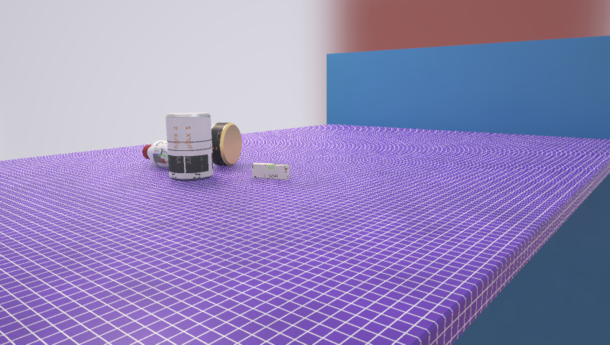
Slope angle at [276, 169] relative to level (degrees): 90
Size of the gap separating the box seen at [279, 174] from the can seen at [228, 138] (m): 0.102
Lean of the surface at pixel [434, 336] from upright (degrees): 0
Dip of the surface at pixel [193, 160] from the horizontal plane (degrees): 90
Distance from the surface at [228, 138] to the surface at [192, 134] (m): 0.139
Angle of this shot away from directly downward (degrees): 79
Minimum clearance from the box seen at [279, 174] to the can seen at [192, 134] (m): 0.069
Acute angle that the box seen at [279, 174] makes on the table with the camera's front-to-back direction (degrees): 69
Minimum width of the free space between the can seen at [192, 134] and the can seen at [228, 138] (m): 0.047
